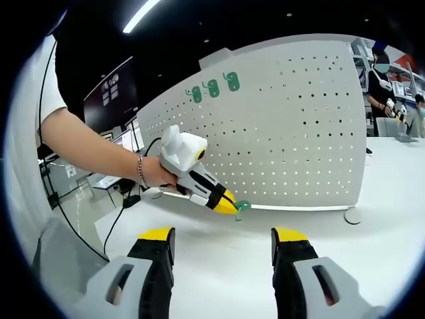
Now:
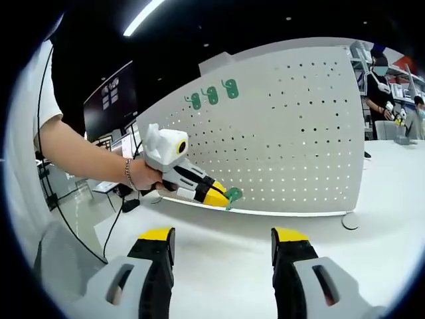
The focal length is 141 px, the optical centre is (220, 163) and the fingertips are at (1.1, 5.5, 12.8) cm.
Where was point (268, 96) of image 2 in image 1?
[270, 88]
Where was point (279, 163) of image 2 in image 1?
[281, 156]
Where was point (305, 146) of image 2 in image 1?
[307, 139]
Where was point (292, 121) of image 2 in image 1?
[294, 114]
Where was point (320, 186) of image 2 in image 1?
[322, 180]
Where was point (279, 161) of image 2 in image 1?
[281, 155]
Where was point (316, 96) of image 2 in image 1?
[318, 89]
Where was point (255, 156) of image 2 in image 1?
[257, 149]
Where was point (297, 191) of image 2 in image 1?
[299, 185]
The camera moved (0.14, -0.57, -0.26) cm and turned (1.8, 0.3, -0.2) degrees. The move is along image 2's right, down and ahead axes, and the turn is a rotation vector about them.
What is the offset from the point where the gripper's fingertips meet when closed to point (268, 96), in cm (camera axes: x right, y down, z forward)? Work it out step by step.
Match in image 1: (270, 88)
Lens distortion: too large to triangulate
Depth by eye ≈ 24.5 cm
Right of the camera ≈ 9.6 cm
Down from the camera ≈ -13.3 cm
From the fingertips = (right, down, depth) − fingertips = (9.6, -13.3, 24.5) − (1.1, 5.5, 12.8) = (8.5, -18.8, 11.7) cm
Would the fingertips close on that exact spot? no
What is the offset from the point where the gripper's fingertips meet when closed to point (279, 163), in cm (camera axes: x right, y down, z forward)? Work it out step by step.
Match in image 1: (281, 156)
Lens distortion: small
Without the rotation = (281, 156) rotated by (-1.8, -0.3, 0.2) degrees = (280, 161)
Disparity in y = 161 − 163 = -2 px, too small to triangulate
Depth by eye ≈ 28.1 cm
Right of the camera ≈ 12.5 cm
Down from the camera ≈ 0.0 cm
From the fingertips = (right, down, depth) − fingertips = (12.5, 0.0, 28.1) − (1.1, 5.5, 12.8) = (11.4, -5.5, 15.3) cm
Would the fingertips close on that exact spot? no
